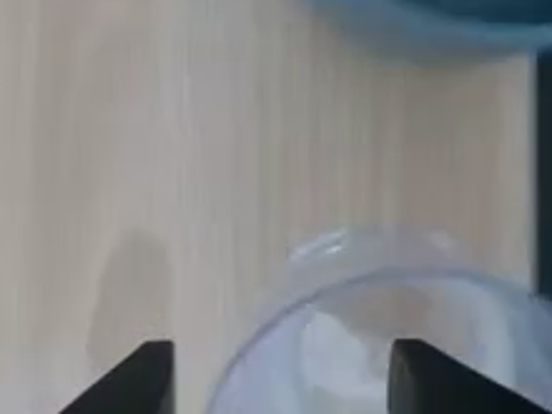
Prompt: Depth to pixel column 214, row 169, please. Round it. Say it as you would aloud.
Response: twenty-one centimetres

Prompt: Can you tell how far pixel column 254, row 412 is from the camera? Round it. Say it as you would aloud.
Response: twenty-two centimetres

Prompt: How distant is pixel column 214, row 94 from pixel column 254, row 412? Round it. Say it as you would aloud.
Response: nine centimetres

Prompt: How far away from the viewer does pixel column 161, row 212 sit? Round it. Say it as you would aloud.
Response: twenty-one centimetres

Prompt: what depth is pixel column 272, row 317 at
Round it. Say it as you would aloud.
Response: twenty-one centimetres

